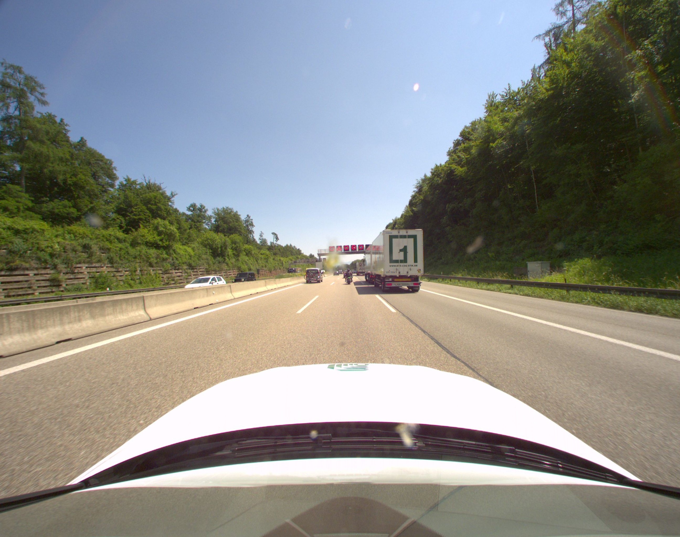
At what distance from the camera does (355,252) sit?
67.1 m

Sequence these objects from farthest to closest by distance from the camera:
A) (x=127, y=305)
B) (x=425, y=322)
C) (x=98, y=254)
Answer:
(x=98, y=254), (x=127, y=305), (x=425, y=322)

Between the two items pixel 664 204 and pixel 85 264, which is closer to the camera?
pixel 664 204

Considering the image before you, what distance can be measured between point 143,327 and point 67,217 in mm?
59124

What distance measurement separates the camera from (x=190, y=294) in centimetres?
1060

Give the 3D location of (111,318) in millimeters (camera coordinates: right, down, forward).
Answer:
(-6405, 1392, 6977)

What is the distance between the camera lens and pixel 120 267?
3309 centimetres

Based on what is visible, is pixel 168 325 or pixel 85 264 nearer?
pixel 168 325

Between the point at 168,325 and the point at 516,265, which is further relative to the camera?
the point at 516,265

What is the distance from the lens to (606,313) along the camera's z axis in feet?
25.9

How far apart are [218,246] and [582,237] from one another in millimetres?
60242

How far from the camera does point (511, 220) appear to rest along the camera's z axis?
32.7 m

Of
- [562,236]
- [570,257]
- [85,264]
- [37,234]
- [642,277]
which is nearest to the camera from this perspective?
[642,277]

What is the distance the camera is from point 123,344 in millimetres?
5375

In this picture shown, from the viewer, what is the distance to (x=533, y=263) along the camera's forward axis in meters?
17.3

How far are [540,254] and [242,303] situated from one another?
22.2m

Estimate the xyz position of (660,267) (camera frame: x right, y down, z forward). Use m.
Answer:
(13.37, 0.02, 10.78)

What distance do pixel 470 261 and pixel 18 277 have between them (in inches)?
1742

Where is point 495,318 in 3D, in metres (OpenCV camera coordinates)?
(4.36, 1.48, 7.36)

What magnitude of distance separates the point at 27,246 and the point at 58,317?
2948cm

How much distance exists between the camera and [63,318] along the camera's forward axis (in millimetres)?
5858

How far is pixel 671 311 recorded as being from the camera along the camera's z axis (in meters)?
7.45

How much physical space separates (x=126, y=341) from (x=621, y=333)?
10864mm
